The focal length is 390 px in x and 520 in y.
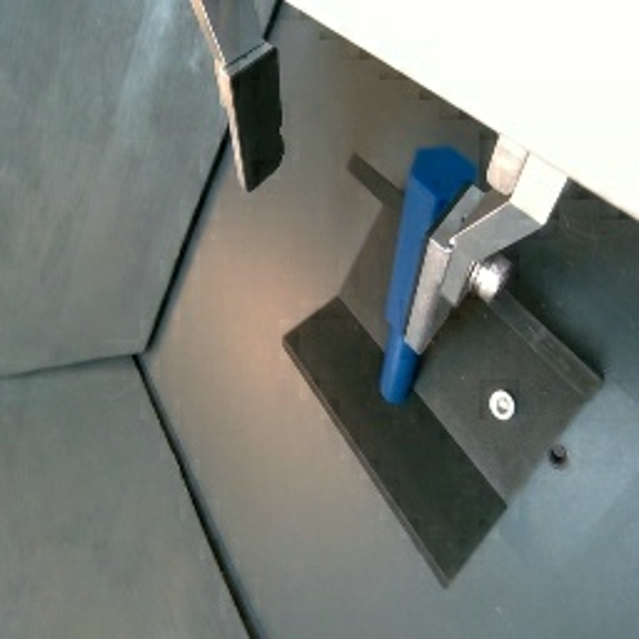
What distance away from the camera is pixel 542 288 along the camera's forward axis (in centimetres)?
17.5

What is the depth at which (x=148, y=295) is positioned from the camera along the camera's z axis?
13.59 inches

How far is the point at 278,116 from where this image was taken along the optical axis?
15.7cm

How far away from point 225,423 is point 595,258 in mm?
244

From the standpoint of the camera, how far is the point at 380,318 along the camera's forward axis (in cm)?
21.6

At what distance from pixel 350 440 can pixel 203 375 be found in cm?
16.8

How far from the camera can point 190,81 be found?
0.29 metres

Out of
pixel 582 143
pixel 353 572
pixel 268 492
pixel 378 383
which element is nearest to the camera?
pixel 582 143

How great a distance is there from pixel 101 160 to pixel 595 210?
33.3cm

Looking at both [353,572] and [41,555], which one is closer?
[353,572]

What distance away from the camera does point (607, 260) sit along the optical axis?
16.1cm

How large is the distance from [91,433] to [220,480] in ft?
0.44

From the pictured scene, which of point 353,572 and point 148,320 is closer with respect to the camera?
point 353,572

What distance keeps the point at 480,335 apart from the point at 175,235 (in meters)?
0.25

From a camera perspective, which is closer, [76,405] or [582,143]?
[582,143]

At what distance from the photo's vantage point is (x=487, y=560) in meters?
0.18

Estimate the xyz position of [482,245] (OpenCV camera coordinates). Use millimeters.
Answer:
(41, -13, 94)

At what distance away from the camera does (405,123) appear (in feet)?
0.72

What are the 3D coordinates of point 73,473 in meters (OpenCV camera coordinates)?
(-0.201, 0.097, 0.325)

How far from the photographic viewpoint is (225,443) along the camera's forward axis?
298 millimetres

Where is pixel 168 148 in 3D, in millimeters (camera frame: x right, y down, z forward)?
(-115, -102, 309)

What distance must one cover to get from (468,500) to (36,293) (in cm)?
37.1

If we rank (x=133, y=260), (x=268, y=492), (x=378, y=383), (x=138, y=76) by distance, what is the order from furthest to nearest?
(x=133, y=260)
(x=138, y=76)
(x=268, y=492)
(x=378, y=383)
